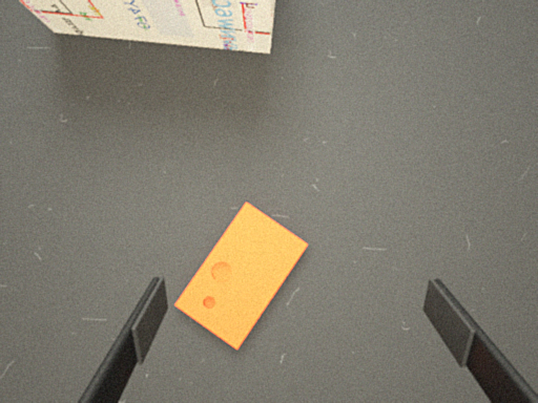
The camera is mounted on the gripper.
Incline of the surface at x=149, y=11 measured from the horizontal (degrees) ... 90
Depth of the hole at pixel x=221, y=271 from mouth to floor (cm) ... 0.3
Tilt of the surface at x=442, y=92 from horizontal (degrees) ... 0
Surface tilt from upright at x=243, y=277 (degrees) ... 90
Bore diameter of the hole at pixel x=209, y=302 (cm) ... 1.0
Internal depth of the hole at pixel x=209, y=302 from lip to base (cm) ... 0.4
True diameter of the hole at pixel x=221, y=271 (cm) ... 1.7
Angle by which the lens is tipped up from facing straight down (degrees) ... 4
